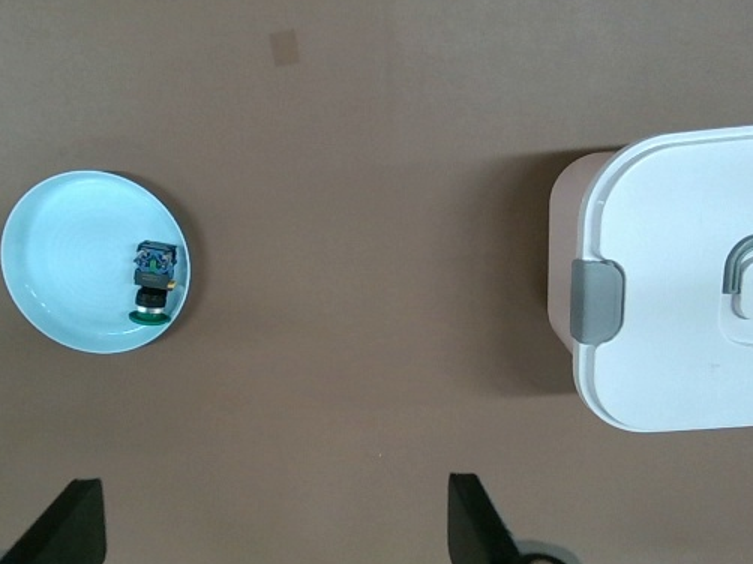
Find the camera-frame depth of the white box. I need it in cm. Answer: ~42.8 cm.
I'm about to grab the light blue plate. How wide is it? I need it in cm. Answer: ~18.7 cm.
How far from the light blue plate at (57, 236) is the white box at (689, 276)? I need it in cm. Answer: ~55.4 cm.
